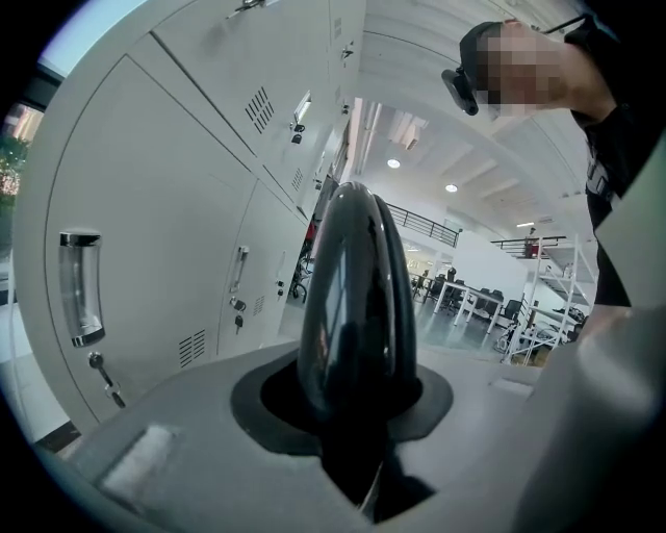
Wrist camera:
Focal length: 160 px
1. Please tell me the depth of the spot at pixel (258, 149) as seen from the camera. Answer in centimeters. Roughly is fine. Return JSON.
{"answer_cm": 24}
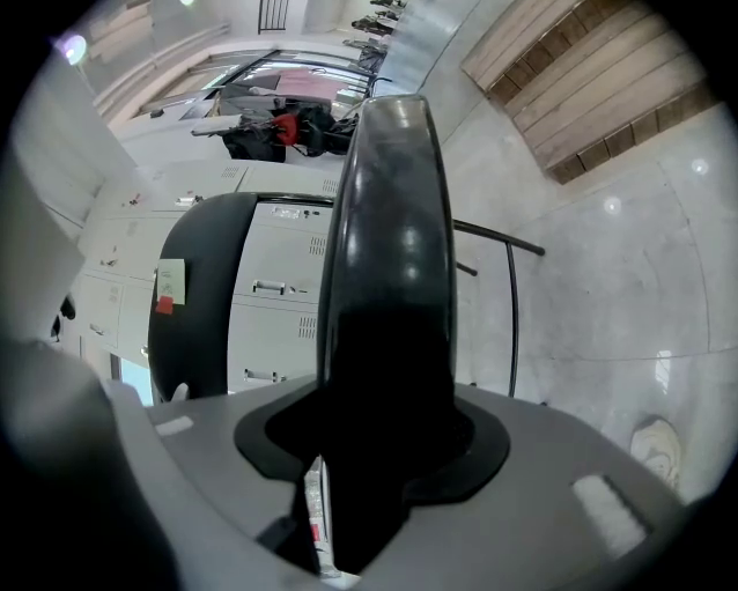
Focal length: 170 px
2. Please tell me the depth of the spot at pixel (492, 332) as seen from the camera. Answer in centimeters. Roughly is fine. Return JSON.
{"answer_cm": 60}
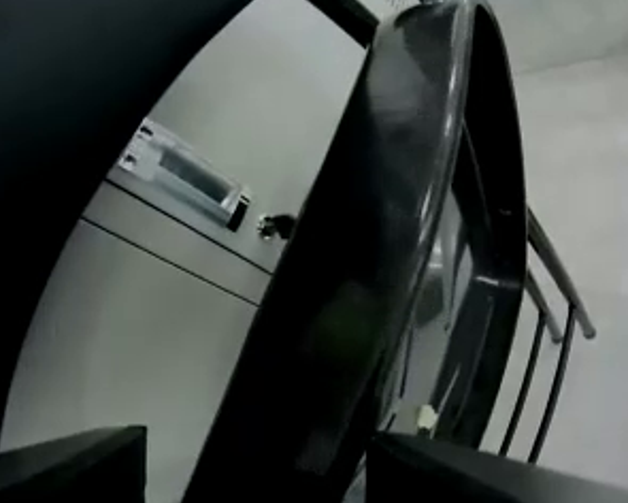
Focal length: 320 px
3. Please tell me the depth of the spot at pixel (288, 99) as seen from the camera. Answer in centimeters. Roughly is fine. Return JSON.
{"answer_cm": 29}
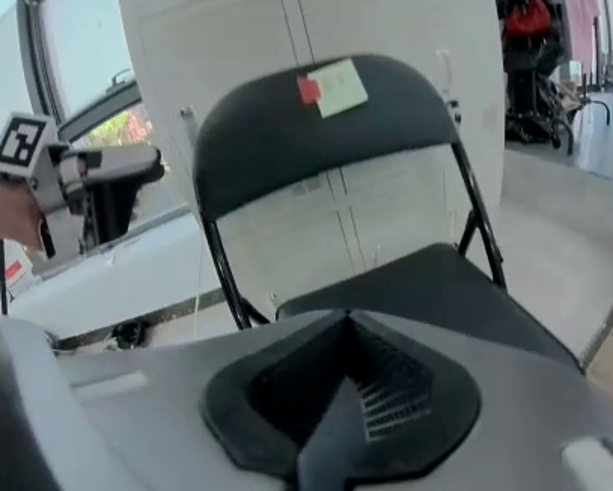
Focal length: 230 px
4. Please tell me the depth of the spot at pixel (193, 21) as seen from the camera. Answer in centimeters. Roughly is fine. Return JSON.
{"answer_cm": 27}
